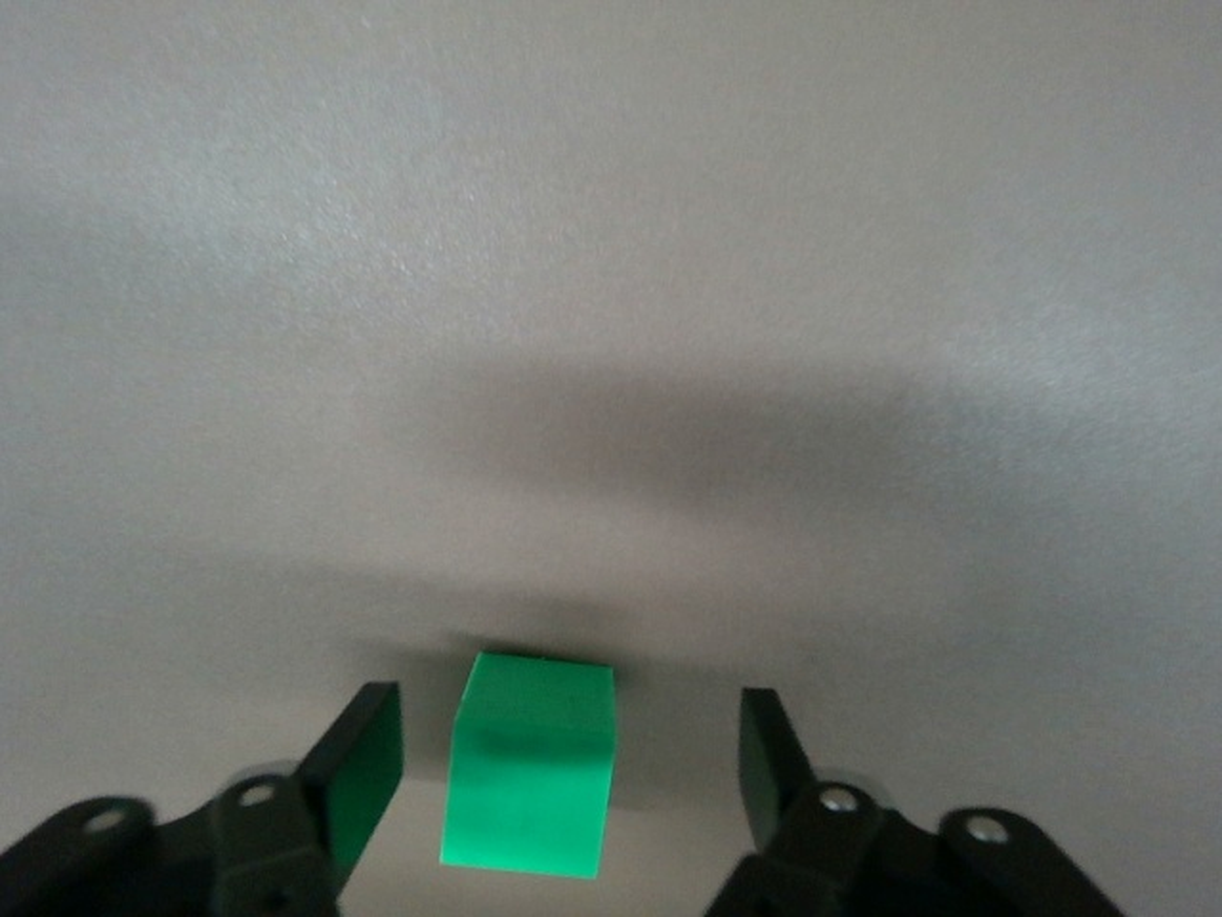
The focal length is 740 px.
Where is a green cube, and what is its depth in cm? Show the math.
Pixel: (529, 789)
Edges: (521, 871), (541, 656)
Size in pixels = sqrt((541 - 521)^2 + (871 - 656)^2) = 216 px
Actual size: about 4.7 cm
Distance from the camera = focal length * actual size / size in pixels = 740 * 4.7 / 216 = 16.1 cm
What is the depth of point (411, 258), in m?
0.165
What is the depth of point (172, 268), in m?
0.164
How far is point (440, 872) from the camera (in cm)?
19.3
